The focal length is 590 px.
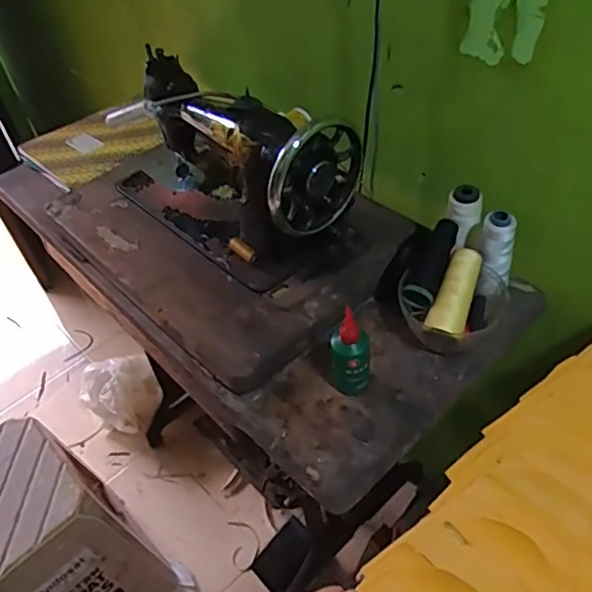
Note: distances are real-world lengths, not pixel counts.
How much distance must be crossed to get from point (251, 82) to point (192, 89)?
0.319 meters

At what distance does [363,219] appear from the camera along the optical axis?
33.32 inches

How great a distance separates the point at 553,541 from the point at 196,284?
49.5cm

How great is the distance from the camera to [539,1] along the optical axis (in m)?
0.602

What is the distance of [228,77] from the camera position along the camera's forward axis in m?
1.188

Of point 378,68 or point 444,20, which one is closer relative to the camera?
point 444,20

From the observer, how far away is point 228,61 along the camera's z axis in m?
1.158

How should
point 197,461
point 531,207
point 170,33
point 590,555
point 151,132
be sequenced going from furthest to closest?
point 197,461, point 170,33, point 151,132, point 531,207, point 590,555

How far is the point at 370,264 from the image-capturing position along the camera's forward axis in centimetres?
78.8

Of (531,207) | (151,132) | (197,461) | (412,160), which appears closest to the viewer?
(531,207)

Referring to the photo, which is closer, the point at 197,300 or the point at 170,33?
the point at 197,300

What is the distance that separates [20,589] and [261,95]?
0.944 metres

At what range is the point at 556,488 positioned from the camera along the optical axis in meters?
0.554

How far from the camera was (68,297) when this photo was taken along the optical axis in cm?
202.7

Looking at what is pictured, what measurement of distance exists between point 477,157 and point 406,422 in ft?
1.221

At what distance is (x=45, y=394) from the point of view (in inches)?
66.84

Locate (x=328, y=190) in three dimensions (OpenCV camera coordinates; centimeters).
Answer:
(3.8, -12.7, 70.6)

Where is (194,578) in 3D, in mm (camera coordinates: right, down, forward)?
(-222, 619, 1294)

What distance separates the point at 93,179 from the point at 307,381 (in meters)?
0.559

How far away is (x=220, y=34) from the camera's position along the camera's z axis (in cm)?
113.1

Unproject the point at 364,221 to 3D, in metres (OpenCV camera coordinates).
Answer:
(0.098, -0.106, 0.843)

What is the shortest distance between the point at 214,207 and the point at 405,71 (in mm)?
336

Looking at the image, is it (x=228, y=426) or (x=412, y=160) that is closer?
(x=228, y=426)
